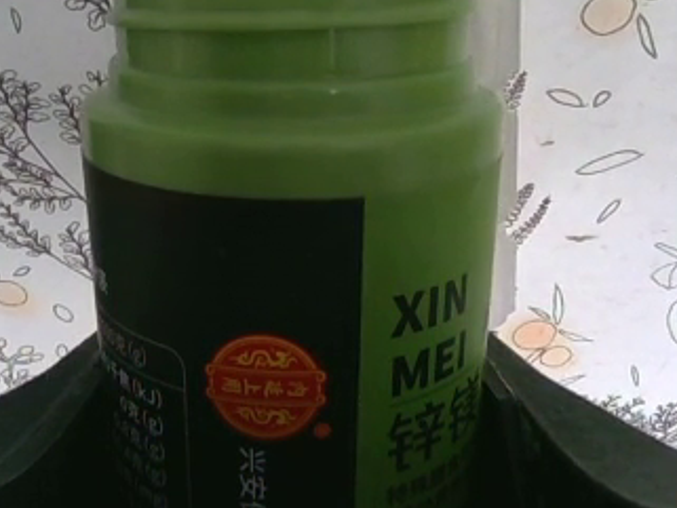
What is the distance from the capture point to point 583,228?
183 mm

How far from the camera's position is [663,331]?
0.207 meters

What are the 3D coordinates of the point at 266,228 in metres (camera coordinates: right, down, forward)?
(-0.007, -0.002, 0.079)

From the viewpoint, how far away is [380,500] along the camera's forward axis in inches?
3.63

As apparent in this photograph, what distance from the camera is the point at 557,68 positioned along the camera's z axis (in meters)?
0.153

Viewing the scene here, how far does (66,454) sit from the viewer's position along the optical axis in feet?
0.268

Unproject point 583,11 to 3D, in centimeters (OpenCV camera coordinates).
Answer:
(4.3, -4.3, 14.5)

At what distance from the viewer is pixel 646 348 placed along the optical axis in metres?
0.212

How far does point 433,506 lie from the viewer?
64 mm

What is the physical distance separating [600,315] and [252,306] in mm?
140

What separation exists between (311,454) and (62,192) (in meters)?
0.110

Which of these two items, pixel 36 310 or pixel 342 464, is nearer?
pixel 342 464

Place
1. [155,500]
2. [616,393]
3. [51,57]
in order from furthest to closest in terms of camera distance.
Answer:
[616,393]
[51,57]
[155,500]

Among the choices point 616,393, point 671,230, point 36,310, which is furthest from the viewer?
point 616,393

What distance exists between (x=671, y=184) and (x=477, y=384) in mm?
93

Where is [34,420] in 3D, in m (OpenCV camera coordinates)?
(-0.033, 0.018, 0.089)

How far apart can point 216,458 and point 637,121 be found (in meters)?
0.112

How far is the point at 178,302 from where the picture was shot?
3.32 inches

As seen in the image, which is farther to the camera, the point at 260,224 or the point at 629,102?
the point at 629,102

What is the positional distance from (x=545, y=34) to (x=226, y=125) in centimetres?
8.9

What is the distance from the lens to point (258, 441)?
8.7 cm

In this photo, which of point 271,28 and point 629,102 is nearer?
point 271,28
